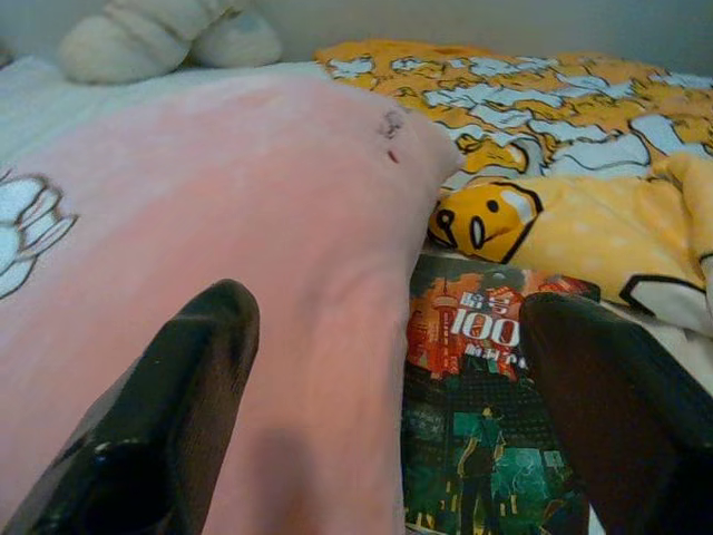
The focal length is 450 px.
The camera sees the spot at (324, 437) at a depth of 147 mm.
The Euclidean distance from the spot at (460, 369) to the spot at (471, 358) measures 12 mm.
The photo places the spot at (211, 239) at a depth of 175 mm.
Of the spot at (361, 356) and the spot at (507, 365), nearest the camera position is the spot at (361, 356).
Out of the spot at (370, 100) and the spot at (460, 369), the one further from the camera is the spot at (370, 100).
